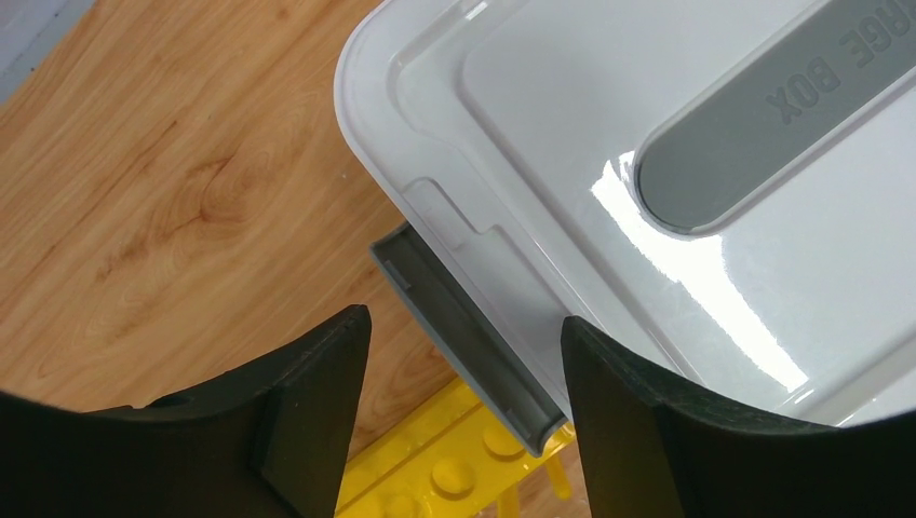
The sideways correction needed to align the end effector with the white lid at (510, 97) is 0.5in right.
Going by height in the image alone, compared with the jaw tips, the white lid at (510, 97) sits higher.
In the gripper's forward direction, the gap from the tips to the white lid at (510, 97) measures 1.9in.
